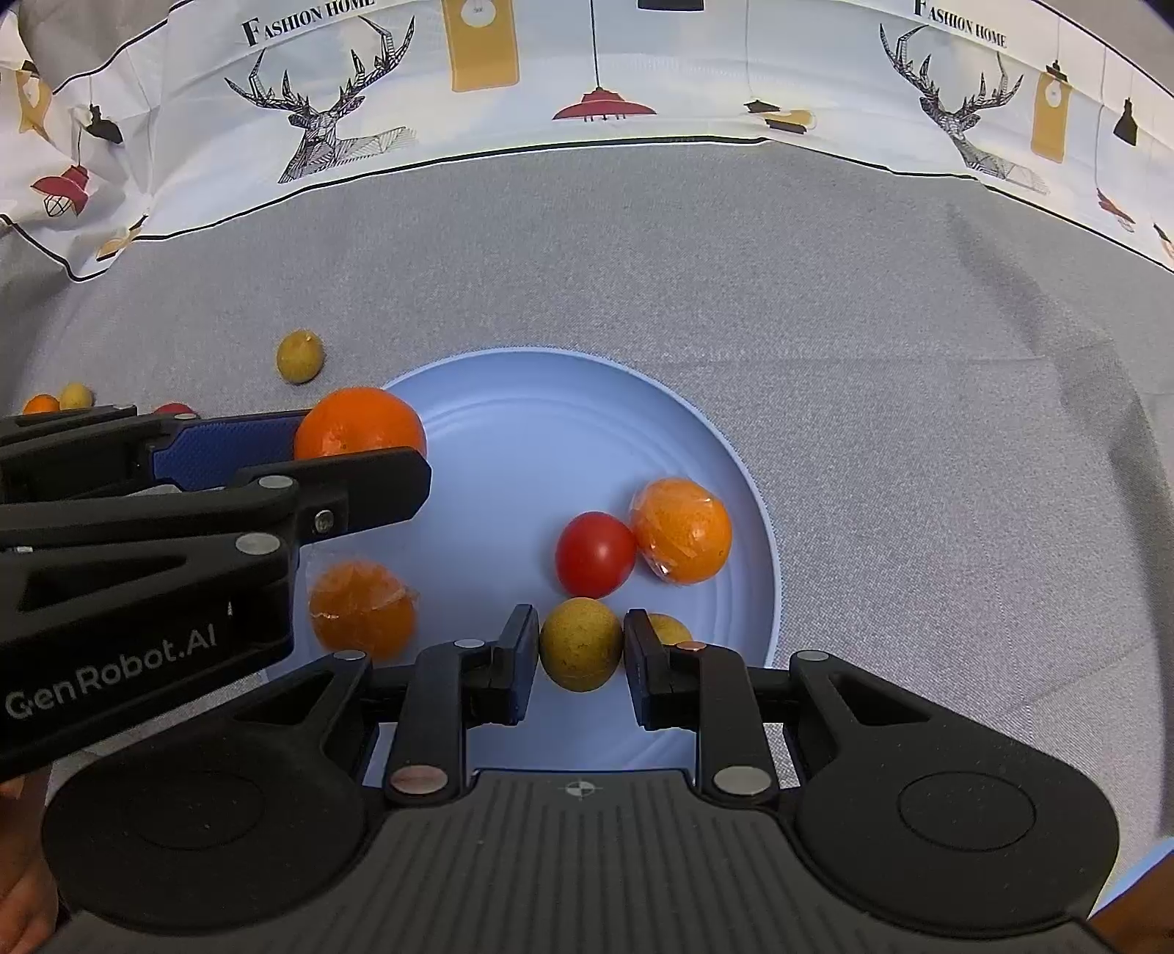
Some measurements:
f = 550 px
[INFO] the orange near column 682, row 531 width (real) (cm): 3.4
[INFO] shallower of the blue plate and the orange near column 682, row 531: orange
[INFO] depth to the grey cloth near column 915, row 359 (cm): 25.8
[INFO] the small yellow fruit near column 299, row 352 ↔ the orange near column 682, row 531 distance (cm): 21.8
